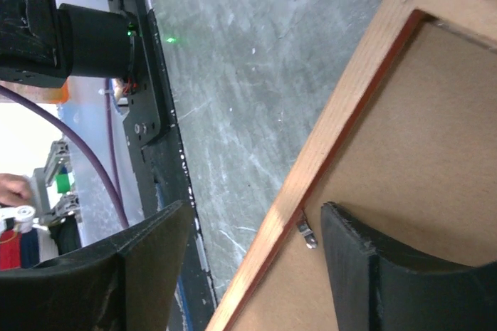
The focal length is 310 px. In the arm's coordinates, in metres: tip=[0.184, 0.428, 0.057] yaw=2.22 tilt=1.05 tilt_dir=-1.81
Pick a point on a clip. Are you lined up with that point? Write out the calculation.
Clip: pixel (306, 233)
Where the gripper would land if lowered vertically: (287, 201)
Error right in the picture ≈ 0.006 m
Error up in the picture ≈ -0.018 m
Picture right, in the arm's axes = (cos(yaw), sin(yaw)) = (cos(2.22), sin(2.22)) = (-0.605, 0.797)
Picture up, in the arm's axes = (-sin(yaw), cos(yaw)) = (-0.797, -0.605)
Move = error right × picture right + error up × picture up = 0.006 × (-0.605, 0.797) + (-0.018) × (-0.797, -0.605) = (0.011, 0.016) m
New position = tip + move = (0.184, 0.428) + (0.011, 0.016) = (0.195, 0.444) m
Length of the move = √(0.011² + 0.016²) = 0.019 m
Lined up (within 0.02 m)? 0.019 < 0.02, so yes
